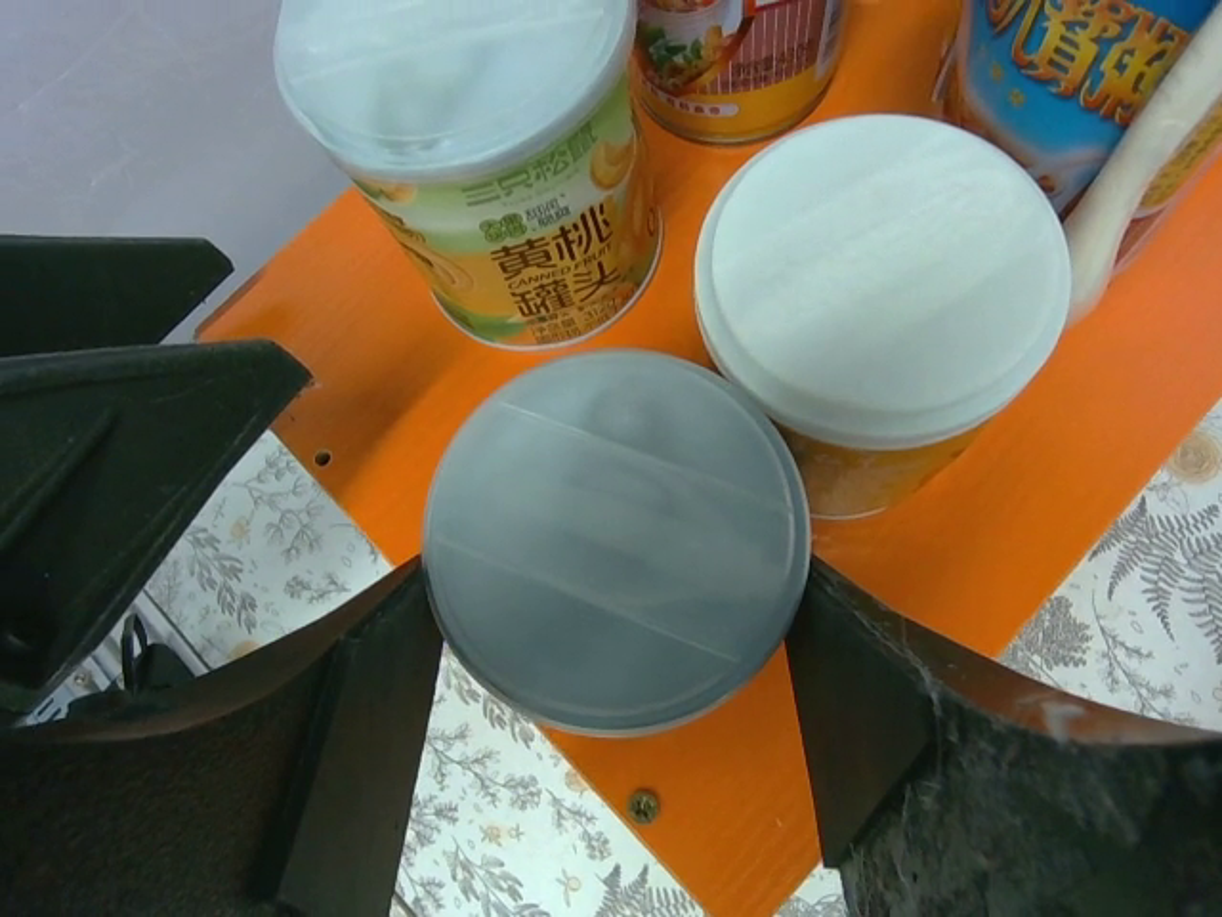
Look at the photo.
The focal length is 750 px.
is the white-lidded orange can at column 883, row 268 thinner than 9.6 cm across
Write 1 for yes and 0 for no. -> 1
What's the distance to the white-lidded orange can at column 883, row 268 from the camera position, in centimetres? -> 13.0 cm.
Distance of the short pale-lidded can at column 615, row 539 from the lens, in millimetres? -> 124 mm.
